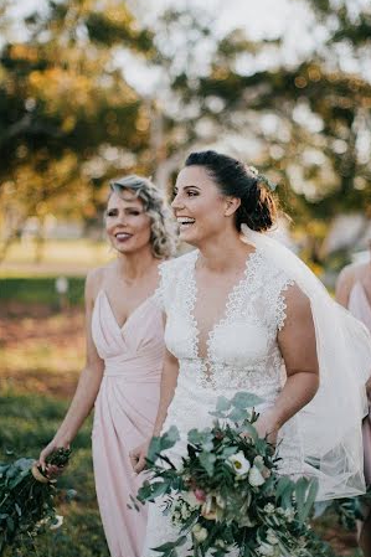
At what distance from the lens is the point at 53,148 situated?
70.8ft

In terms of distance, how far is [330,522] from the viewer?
5889 mm

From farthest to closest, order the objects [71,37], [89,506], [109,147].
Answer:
[109,147]
[71,37]
[89,506]

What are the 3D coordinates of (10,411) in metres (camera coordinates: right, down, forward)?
(-2.29, 1.74, 8.64)

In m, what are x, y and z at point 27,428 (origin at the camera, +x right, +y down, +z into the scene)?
(-1.81, 1.72, 7.58)

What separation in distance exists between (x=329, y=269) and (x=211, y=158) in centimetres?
2459

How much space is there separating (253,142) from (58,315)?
7559 mm

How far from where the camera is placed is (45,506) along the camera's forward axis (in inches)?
135

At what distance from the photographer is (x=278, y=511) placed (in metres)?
2.28

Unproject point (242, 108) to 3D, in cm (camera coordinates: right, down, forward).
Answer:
(163, -487, 1831)

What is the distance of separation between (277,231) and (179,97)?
1497 cm

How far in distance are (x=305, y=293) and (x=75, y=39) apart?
1558 cm

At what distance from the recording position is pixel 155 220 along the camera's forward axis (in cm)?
396

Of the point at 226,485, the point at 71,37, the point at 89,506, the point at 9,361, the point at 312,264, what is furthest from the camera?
the point at 312,264

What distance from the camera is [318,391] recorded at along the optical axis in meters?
3.19

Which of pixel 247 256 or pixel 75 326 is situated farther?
pixel 75 326

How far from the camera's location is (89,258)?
159ft

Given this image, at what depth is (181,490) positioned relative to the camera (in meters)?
2.38

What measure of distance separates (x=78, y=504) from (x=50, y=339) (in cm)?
937

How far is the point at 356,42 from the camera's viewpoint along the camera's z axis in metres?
16.1

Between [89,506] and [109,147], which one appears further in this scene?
[109,147]

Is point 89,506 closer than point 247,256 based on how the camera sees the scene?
No

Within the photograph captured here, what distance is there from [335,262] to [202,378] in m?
25.4
